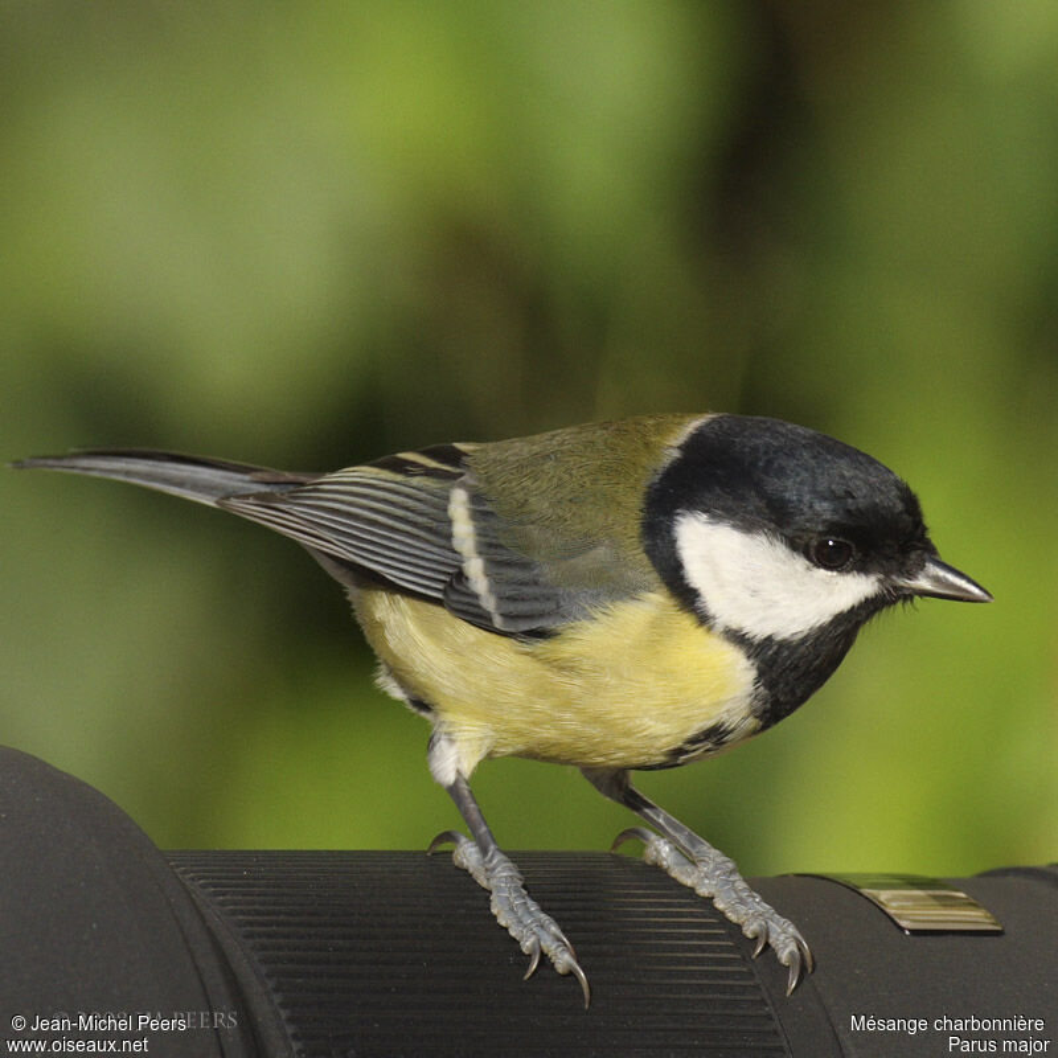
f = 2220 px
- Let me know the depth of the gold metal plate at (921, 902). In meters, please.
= 0.281
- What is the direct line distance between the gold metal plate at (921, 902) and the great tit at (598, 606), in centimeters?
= 5.8
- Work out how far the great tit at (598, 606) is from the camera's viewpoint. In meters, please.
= 0.303
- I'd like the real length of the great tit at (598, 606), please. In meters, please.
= 0.133
